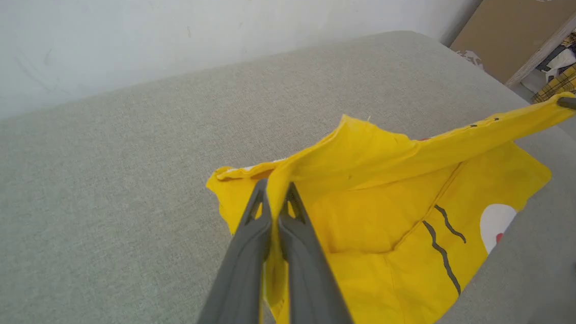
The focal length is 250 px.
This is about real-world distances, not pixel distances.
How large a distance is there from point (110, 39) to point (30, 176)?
0.860 ft

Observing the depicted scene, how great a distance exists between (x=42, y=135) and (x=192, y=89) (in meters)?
0.18

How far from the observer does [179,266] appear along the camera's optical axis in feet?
0.70

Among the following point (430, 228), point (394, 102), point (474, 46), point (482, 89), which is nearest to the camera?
point (430, 228)

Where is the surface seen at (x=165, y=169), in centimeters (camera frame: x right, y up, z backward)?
(-12.9, -0.8, -26.5)

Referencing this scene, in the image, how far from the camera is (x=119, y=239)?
0.22 metres

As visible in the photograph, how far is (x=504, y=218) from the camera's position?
11.68 inches

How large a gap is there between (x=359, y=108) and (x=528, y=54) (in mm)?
871

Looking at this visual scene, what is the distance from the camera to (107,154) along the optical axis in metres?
0.27

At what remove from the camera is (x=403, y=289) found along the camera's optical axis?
9.06 inches

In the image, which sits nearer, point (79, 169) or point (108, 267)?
point (108, 267)

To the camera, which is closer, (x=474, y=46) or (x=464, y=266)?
(x=464, y=266)

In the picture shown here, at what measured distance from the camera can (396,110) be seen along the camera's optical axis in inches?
14.61

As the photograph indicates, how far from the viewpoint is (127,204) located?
23.9 cm

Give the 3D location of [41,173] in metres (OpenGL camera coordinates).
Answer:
(-0.256, -0.012, -0.250)

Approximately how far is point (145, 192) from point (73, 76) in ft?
1.06

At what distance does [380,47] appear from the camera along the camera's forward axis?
1.627 feet

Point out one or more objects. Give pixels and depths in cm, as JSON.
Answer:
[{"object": "white wall", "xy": [111, 24], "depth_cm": 37.6}, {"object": "cardboard panel", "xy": [519, 18], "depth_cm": 77.4}, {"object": "yellow garment", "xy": [367, 217], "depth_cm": 26.6}]
